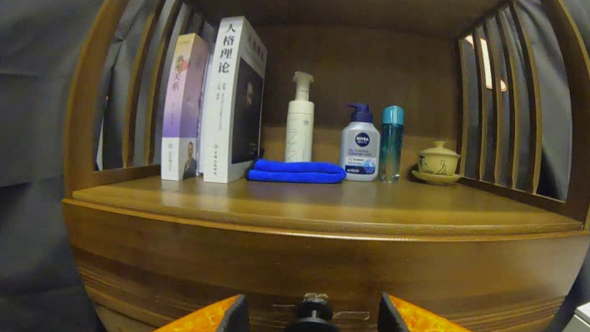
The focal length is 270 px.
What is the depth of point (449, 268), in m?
0.181
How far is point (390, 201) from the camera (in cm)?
27.7
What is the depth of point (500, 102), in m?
0.350
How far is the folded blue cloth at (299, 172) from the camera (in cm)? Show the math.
True size ≈ 13.4 cm
Endpoints: (249, 169), (345, 175)
Size in the image = √((345 - 249)² + (175 - 169)²) = 96 px
Distance = focal length · true size / size in the image = 270 · 13.4 / 96 = 37.7 cm
